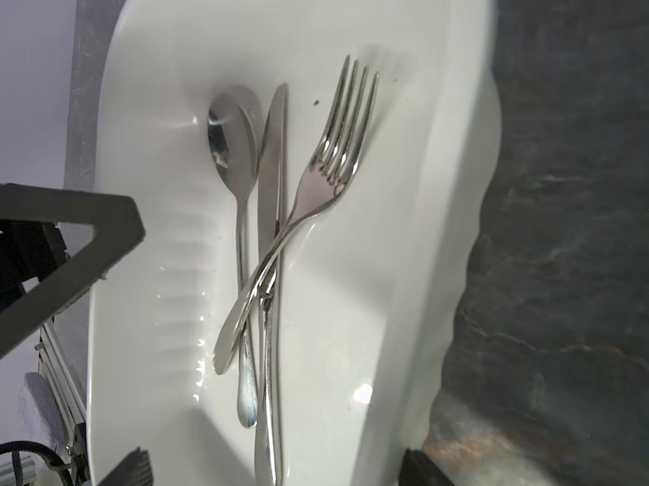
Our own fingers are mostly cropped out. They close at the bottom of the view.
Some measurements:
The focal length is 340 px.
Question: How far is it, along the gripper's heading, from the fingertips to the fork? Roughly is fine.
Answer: About 3 inches, forward only.

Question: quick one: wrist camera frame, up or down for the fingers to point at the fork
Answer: The gripper should go up.

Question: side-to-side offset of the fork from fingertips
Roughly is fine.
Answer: It's 1 inch to the right.

